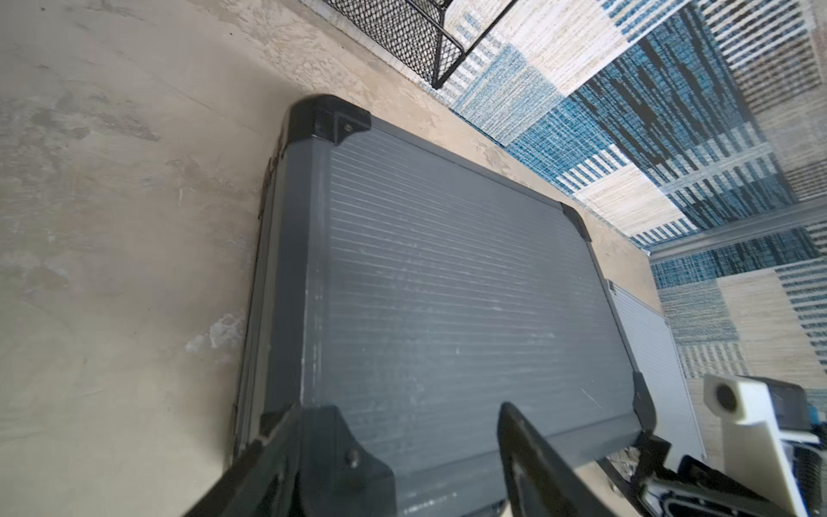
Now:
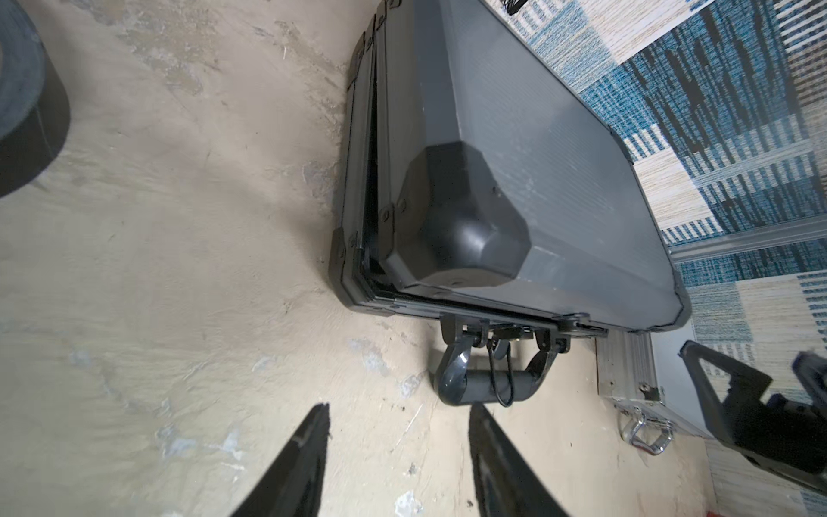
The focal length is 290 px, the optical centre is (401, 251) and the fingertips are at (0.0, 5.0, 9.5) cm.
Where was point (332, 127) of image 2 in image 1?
[246, 265]
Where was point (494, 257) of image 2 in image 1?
out of view
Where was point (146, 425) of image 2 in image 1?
out of view
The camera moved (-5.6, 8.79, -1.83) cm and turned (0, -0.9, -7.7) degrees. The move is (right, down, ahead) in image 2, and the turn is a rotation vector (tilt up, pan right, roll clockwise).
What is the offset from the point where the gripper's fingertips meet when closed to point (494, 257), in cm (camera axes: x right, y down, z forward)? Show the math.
Same point in image 1: out of view, so can't triangulate
Depth by eye ≈ 11.4 cm
Right of the camera = (x − centre x) × depth / focal length = (494 − 401) × 11.4 / 290 = 3.7 cm
Down from the camera = (y − centre y) × depth / focal length = (257 − 251) × 11.4 / 290 = 0.2 cm
Offset = (right, down, depth) − fingertips = (3.7, 0.2, 11.4) − (0.0, 5.0, 9.5) = (3.7, -4.8, 1.9) cm
Between the fingers? no
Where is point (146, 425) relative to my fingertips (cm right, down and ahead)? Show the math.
Same point in image 1: out of view, so can't triangulate
Depth by eye ≈ 13.5 cm
Right of the camera ≈ -11.9 cm
Down from the camera ≈ 7.6 cm
Offset = (right, down, depth) − fingertips = (-11.9, 7.6, 13.5) − (0.0, 5.0, 9.5) = (-11.9, 2.6, 4.0) cm
Between the fingers? no
